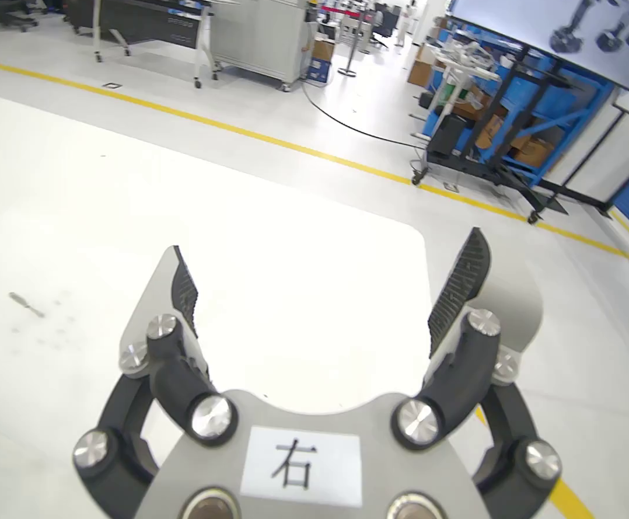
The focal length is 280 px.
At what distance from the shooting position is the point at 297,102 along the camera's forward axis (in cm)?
255.1

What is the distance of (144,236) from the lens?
356 mm

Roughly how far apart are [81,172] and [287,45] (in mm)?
2794

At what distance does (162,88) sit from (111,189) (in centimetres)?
238.0

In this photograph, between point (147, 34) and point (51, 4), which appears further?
point (51, 4)

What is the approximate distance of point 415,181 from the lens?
6.842ft

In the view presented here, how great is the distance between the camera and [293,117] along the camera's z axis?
7.624ft

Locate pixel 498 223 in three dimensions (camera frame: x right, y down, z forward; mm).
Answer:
(1347, -265, 2028)

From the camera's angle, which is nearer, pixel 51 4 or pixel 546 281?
pixel 546 281

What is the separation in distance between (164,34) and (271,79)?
1120 mm

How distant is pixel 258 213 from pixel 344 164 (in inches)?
68.27

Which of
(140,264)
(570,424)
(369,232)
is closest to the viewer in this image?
(140,264)

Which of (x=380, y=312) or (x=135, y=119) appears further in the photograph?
(x=135, y=119)

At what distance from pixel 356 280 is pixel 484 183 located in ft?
8.24

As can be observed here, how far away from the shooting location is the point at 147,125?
1.73 m

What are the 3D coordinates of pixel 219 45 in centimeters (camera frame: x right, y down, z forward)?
(-95.6, -215.8, 248.2)

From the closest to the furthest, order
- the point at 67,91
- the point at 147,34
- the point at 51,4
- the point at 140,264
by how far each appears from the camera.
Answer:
the point at 140,264, the point at 67,91, the point at 147,34, the point at 51,4

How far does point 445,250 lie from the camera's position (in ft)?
5.59

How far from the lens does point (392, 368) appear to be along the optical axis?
1.134ft

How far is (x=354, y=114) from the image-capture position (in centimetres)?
268.6

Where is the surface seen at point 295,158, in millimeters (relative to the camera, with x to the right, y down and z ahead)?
(-126, -736, 1933)

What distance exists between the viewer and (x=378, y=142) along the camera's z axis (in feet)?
7.91

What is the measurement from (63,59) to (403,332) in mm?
3389
